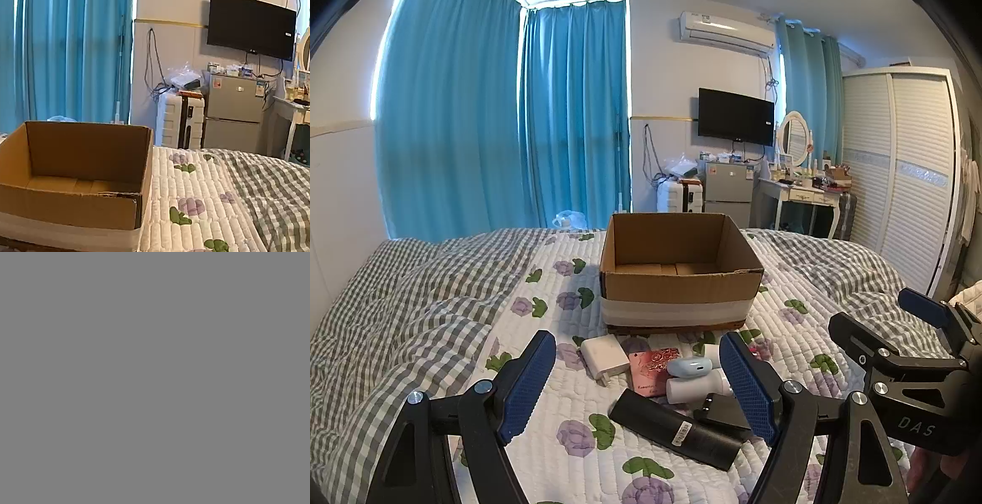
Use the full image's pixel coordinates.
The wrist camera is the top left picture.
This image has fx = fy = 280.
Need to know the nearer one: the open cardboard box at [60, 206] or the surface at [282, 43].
the open cardboard box at [60, 206]

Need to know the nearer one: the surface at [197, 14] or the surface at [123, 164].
the surface at [123, 164]

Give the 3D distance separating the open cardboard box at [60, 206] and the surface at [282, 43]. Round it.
7 feet

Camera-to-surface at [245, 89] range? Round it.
6 feet

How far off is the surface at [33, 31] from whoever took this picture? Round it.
7 feet

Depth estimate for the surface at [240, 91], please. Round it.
6 feet

